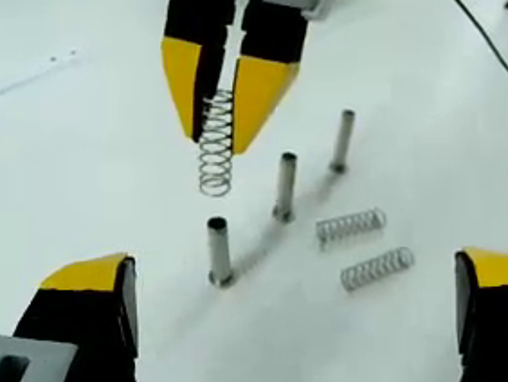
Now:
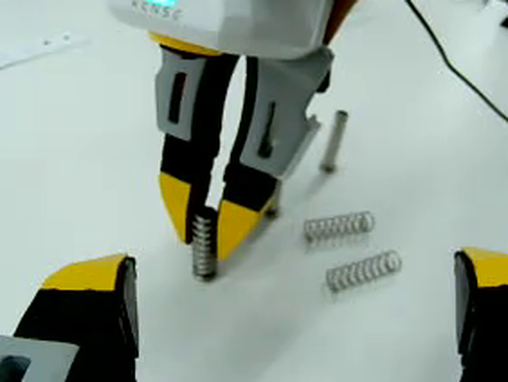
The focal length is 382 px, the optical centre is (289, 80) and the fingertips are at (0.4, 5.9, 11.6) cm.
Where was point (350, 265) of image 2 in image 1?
[363, 264]
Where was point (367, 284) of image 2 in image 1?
[381, 280]
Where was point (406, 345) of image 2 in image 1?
[417, 341]
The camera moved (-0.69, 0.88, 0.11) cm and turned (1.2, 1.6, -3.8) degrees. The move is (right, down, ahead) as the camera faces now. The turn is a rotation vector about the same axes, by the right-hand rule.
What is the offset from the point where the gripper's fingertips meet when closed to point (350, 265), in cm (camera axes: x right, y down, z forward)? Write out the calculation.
Same point in image 1: (363, 264)
Lens distortion: too large to triangulate
Estimated depth ≈ 24.1 cm
Right of the camera ≈ 4.2 cm
Down from the camera ≈ 12.9 cm
From the fingertips = (right, down, depth) − fingertips = (4.2, 12.9, 24.1) − (0.4, 5.9, 11.6) = (3.8, 7.0, 12.5) cm
Between the fingers? no
